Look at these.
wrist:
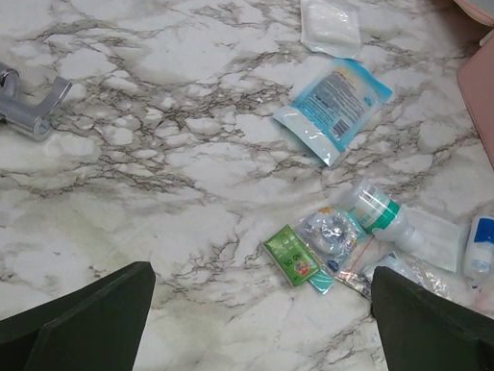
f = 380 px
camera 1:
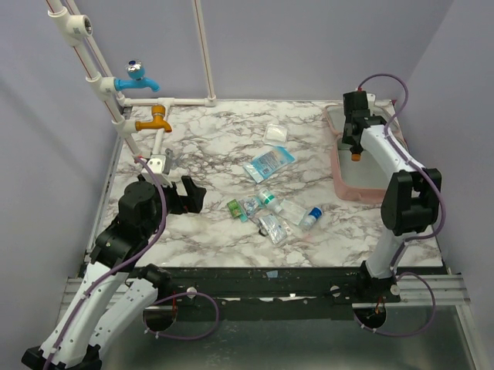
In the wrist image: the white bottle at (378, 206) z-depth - 16.5 inches
